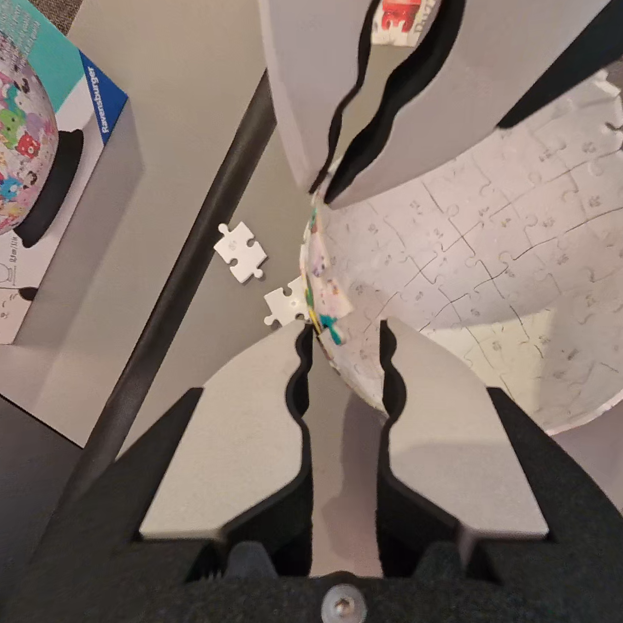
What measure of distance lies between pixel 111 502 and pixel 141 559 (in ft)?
0.046

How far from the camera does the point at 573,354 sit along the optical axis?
5.49 inches

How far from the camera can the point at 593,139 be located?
132 mm

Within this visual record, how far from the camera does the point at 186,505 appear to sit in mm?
65

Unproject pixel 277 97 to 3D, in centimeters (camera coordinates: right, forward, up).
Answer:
(-0.8, 10.5, 5.4)

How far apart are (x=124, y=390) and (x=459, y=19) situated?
0.258 meters

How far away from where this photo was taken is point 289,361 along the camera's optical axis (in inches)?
4.08

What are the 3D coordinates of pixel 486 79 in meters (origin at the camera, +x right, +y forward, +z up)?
(0.040, 0.086, 0.051)

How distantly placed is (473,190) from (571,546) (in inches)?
6.08

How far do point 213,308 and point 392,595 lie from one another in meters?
0.216

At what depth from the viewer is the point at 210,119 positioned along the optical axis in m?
0.268

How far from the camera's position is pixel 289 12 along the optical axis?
0.283ft

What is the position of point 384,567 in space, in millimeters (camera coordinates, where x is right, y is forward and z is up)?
(41, 191, -145)

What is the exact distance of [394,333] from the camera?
11.3 centimetres

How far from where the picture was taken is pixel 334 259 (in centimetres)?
16.5

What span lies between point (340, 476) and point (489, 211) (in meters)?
0.161

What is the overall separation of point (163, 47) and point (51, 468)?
295mm

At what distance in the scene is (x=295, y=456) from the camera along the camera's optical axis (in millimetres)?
73
